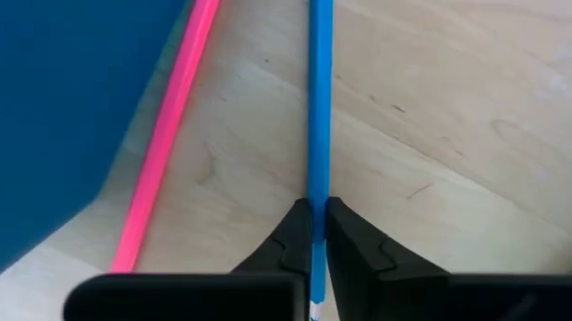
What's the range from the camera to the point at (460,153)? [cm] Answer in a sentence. From the viewpoint of this photo, the point at (460,153) is 10.2 centimeters away.
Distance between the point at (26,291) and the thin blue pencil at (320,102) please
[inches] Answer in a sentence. The point at (26,291) and the thin blue pencil at (320,102) sit about 5.1 inches from each other.
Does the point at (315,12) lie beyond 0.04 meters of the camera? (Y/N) Y
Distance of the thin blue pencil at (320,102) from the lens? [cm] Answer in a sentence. The depth of the thin blue pencil at (320,102) is 9.6 centimeters.
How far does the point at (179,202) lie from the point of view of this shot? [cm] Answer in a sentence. The point at (179,202) is at a depth of 10.4 centimeters.
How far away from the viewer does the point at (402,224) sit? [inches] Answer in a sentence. The camera is separated from the point at (402,224) by 4.2 inches.
